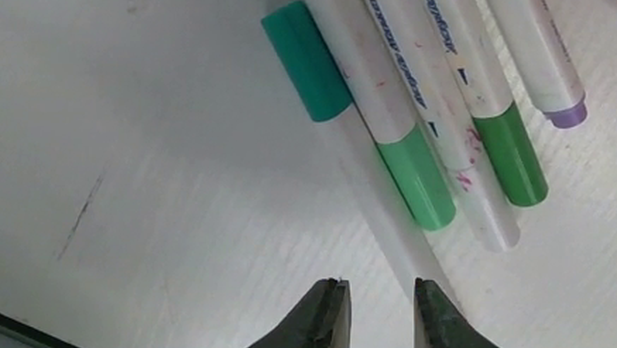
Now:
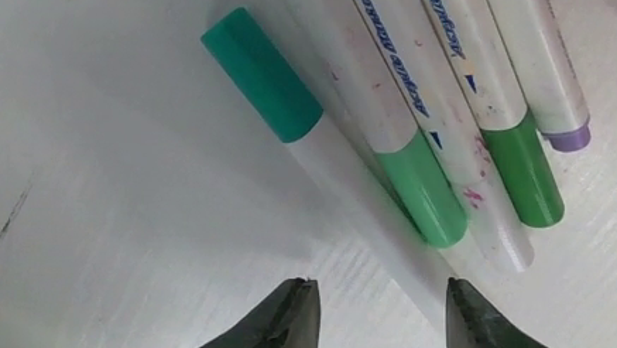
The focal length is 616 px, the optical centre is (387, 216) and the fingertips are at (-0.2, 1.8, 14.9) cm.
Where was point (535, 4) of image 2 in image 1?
out of view
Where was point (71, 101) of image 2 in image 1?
[138, 97]
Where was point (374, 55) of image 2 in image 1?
[381, 55]
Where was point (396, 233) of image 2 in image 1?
[396, 214]
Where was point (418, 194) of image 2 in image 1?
[413, 181]
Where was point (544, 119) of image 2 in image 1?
[542, 99]
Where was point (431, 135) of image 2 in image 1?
[429, 124]
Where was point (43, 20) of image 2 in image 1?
[114, 32]
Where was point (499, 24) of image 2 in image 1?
[498, 17]
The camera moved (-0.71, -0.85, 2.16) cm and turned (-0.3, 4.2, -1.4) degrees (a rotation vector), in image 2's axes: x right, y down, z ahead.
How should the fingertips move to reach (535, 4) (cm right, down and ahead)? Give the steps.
Same point in image 1: out of view, so can't triangulate
Depth ≈ 13.5 cm
Right of the camera = (x − centre x) × depth / focal length = (535 − 387) × 13.5 / 616 = 3.2 cm
Down from the camera = (y − centre y) × depth / focal length = (4 − 216) × 13.5 / 616 = -4.6 cm
Offset = (right, down, depth) − fingertips = (3.2, -4.6, 13.5) − (-0.2, 1.8, 14.9) = (3.4, -6.4, -1.4) cm
Between the fingers? no
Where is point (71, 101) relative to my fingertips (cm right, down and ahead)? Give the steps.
Same point in image 1: (138, 97)
Lens distortion: small
Corrected for the turn = (138, 97) rotated by (0.3, -4.2, 1.4) degrees = (87, 83)
Shift in y = 83 − 101 = -18 px
Pixels from centre = 83 − 216 = -133 px
Depth = (focal length × move down − pixels from centre × move ahead) / shift = (616 × (-0.85) − (-133) × 2.16) / (-18) = (-523.6 − (-287.28)) / (-18) = -236.32 / (-18) = 13.1 cm
Right of the camera = (x − centre x) × depth / focal length = (71 − 387) × 13.1 / 616 = -6.7 cm
Down from the camera = (y − centre y) × depth / focal length = (101 − 216) × 13.1 / 616 = -2.4 cm
Offset = (right, down, depth) − fingertips = (-6.7, -2.4, 13.1) − (-0.2, 1.8, 14.9) = (-6.5, -4.2, -1.8) cm
Between the fingers? no
